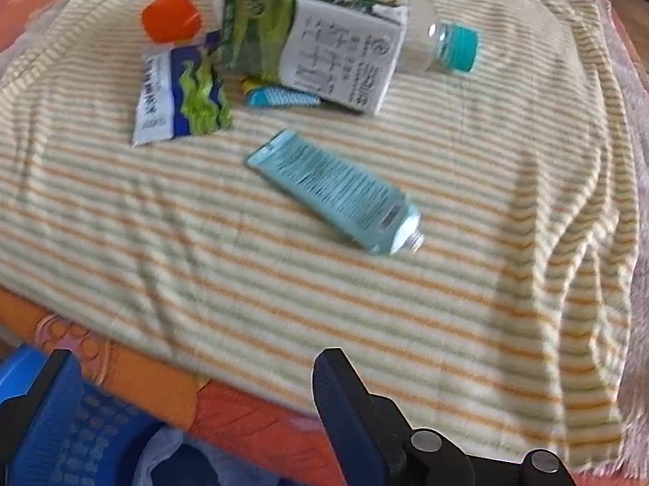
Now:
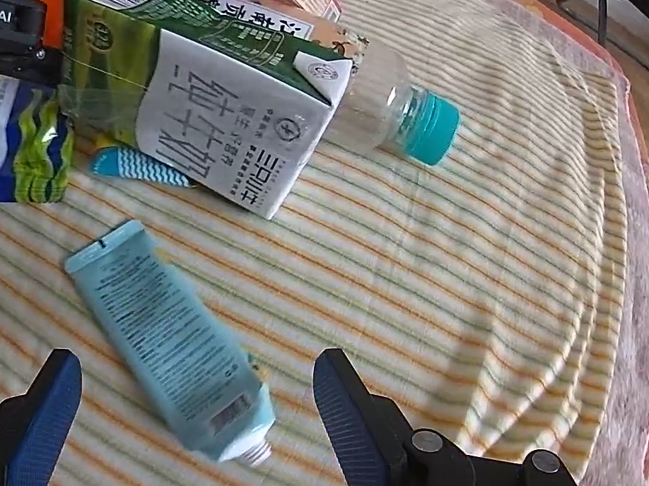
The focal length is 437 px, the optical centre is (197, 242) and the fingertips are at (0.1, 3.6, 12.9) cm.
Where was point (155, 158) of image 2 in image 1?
[293, 88]
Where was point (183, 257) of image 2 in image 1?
[327, 146]
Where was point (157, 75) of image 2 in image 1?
[294, 27]
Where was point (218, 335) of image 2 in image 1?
[370, 175]
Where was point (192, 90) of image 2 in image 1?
[319, 33]
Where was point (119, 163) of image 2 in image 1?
[267, 97]
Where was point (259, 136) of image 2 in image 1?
[363, 55]
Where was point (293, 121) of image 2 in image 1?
[383, 40]
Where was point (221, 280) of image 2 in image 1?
[356, 155]
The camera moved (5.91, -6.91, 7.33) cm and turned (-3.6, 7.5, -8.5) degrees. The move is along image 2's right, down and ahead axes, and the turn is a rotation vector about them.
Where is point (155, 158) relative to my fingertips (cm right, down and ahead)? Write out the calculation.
In image 1: (293, 88)
Lens distortion: too large to triangulate
Depth by eye: about 18.4 cm
Right of the camera = (x - centre x) * depth / focal length = (155 - 197) * 18.4 / 437 = -1.8 cm
Down from the camera = (y - centre y) * depth / focal length = (158 - 242) * 18.4 / 437 = -3.5 cm
From the fingertips = (right, down, depth) - fingertips = (-1.8, -3.5, 18.4) - (0.1, 3.6, 12.9) = (-1.9, -7.1, 5.5) cm
Would the fingertips close on that exact spot? no
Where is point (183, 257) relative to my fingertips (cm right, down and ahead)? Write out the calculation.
In image 1: (327, 146)
Lens distortion: small
Corrected for the turn = (327, 146) rotated by (3.6, -7.5, 8.5) degrees = (283, 136)
Parallax in y = 136 - 257 = -121 px
Pixels from centre = 136 - 242 = -106 px
Depth = (focal length * move down - pixels from centre * move ahead) / parallax = (437 * (-6.91) - (-106) * 7.33) / (-121) = (-3019.67 - (-776.98)) / (-121) = -2242.69 / (-121) = 18.5 cm
Right of the camera = (x - centre x) * depth / focal length = (183 - 197) * 18.5 / 437 = -0.6 cm
Down from the camera = (y - centre y) * depth / focal length = (257 - 242) * 18.5 / 437 = 0.6 cm
From the fingertips = (right, down, depth) - fingertips = (-0.6, 0.6, 18.5) - (0.1, 3.6, 12.9) = (-0.7, -3.0, 5.6) cm
Would the fingertips close on that exact spot? no
